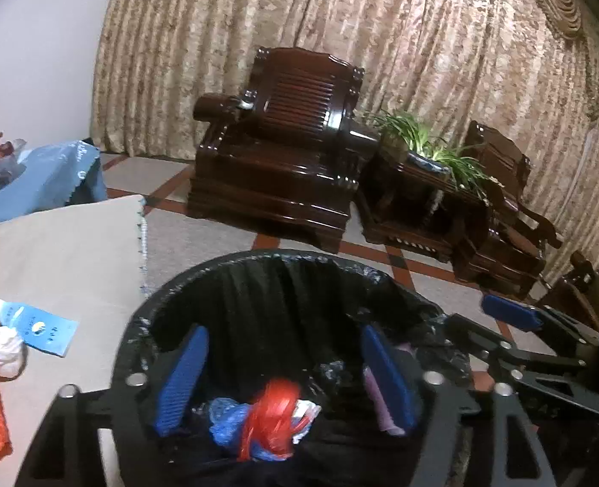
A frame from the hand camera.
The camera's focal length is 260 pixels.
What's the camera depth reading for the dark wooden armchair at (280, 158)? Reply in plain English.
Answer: I'd say 48.8 inches.
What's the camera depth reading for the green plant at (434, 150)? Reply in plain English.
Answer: I'd say 52.0 inches.
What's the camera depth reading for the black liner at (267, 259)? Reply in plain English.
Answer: I'd say 12.5 inches.
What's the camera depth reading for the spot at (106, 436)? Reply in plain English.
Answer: I'd say 4.8 inches.
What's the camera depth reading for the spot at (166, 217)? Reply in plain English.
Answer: I'd say 48.2 inches.
